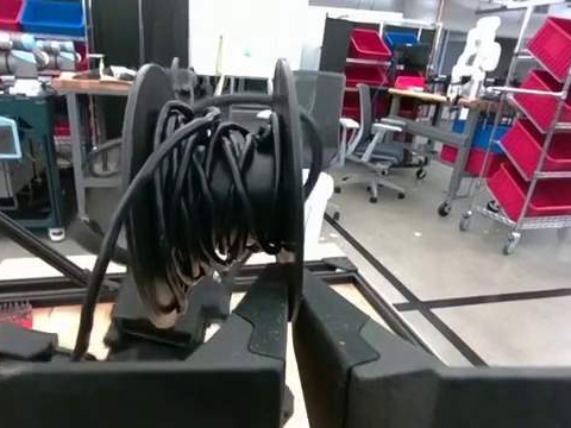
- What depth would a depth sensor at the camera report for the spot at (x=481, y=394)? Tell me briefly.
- About 4 centimetres from the camera.
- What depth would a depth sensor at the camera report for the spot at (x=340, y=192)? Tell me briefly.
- About 384 centimetres from the camera.
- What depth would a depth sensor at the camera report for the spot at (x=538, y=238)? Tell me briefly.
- About 321 centimetres from the camera.
